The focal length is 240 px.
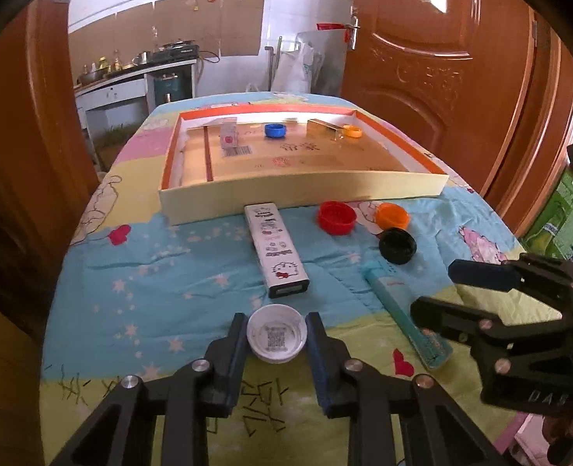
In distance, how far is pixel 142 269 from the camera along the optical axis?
5.45 inches

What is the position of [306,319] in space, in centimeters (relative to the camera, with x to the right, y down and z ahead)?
(1.0, 4.3, 11.4)

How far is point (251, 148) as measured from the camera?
0.896 ft

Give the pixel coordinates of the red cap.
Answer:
(337, 218)

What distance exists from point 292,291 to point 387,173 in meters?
0.143

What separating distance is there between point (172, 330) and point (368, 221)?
0.558 feet

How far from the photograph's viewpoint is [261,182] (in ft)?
0.568

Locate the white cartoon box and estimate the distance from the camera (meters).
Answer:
[276, 251], 0.151 meters

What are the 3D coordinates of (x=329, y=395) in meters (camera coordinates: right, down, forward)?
(0.015, 0.053, 0.065)

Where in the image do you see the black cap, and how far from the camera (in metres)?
(397, 245), 0.167 metres

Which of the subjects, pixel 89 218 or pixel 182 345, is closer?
pixel 182 345

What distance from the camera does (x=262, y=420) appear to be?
0.086m

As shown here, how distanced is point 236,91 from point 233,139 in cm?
189.2

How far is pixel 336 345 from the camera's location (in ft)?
0.295

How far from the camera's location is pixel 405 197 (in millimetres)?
235

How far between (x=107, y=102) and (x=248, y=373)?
1832 mm

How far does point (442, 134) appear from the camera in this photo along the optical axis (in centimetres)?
57.1

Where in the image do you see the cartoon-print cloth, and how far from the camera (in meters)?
(156, 259), 0.146 meters

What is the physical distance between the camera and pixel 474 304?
14.3cm

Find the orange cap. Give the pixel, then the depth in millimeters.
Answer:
(392,216), 195 millimeters

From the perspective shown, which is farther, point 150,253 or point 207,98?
point 207,98

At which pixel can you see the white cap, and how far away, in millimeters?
(276, 338), 111 millimeters

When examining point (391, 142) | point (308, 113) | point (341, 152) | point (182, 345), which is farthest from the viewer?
point (308, 113)
